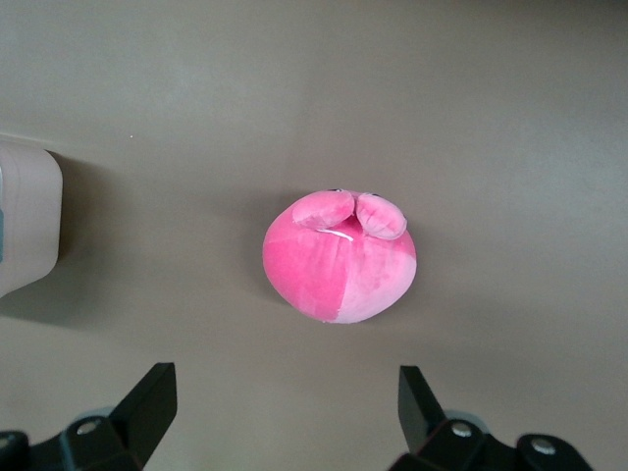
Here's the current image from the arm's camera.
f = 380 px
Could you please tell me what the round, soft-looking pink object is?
It looks like a pink plush toy.
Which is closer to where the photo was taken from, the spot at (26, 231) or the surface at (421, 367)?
That's the spot at (26, 231).
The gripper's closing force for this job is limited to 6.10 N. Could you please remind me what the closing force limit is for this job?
6.10 N
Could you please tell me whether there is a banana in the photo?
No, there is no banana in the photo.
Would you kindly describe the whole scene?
A round pink plush toy rests on a plain greyish surface. Part of a whitish object with rounded corners shows at the left edge, and two black gripper fingers reach in from the bottom.
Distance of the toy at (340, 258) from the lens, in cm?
Somewhere near 39.8 centimeters.
